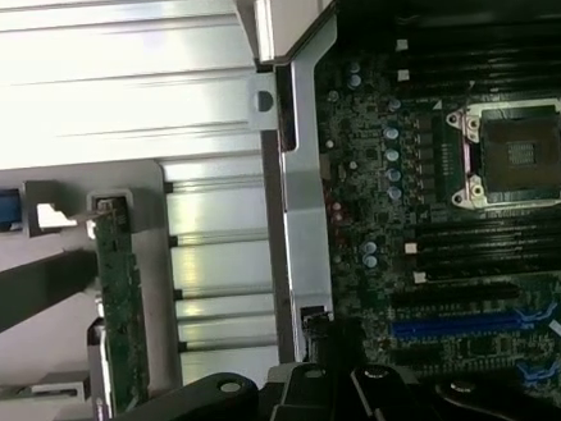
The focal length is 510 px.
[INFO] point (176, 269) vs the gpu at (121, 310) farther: point (176, 269)
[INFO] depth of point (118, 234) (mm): 320
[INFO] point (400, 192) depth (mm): 341
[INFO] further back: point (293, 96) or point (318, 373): point (293, 96)
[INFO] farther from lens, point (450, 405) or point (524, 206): point (524, 206)
